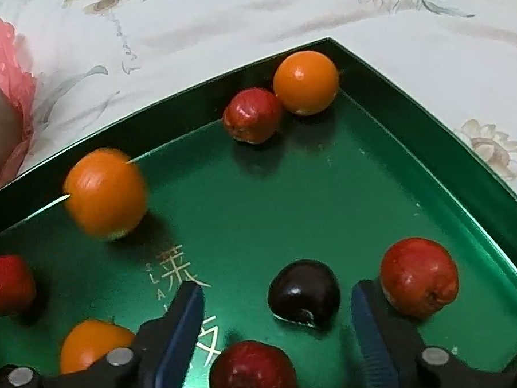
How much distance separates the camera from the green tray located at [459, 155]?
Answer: Approx. 6.3 inches.
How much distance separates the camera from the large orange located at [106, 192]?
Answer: Approx. 6.0 inches.
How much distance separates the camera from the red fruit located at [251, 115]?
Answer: Approx. 7.4 inches.
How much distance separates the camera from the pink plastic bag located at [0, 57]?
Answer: Approx. 9.9 inches.
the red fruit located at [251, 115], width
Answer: Approx. 1.3 inches.
